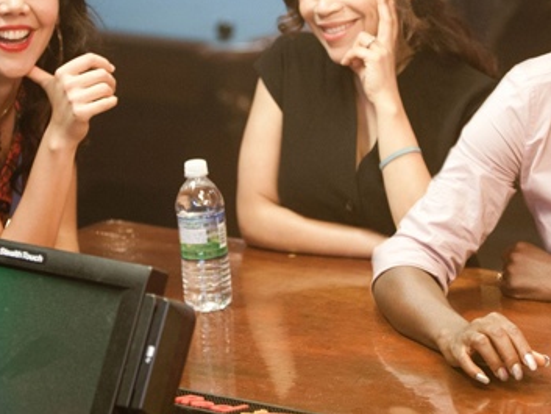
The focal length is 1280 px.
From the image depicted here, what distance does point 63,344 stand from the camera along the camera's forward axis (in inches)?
65.3

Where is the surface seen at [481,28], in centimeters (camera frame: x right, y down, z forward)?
(69, -59, 422)

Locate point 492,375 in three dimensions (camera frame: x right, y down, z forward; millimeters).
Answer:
(342, 266, 2015)

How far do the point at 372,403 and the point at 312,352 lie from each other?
0.25m

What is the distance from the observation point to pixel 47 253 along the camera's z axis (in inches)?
66.4

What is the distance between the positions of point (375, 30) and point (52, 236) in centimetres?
90

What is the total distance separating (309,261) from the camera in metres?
2.74

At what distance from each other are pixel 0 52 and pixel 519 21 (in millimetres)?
2049

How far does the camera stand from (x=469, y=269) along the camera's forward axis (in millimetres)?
2607

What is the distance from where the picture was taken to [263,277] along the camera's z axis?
264cm

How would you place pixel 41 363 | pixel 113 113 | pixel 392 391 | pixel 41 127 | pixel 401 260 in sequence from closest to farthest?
pixel 41 363
pixel 392 391
pixel 401 260
pixel 41 127
pixel 113 113

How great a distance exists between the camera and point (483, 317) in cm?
209

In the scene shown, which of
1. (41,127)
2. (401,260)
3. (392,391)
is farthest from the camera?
(41,127)

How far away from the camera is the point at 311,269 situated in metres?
2.67

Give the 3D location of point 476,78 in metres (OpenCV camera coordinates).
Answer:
(0.47, -0.30, 2.98)

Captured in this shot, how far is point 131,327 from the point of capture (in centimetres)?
159

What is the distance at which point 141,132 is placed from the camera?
484cm

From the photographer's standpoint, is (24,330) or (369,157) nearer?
(24,330)

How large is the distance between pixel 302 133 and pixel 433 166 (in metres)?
0.32

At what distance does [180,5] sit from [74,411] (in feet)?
10.5

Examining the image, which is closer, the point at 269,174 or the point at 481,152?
the point at 481,152

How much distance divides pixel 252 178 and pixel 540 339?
40.0 inches
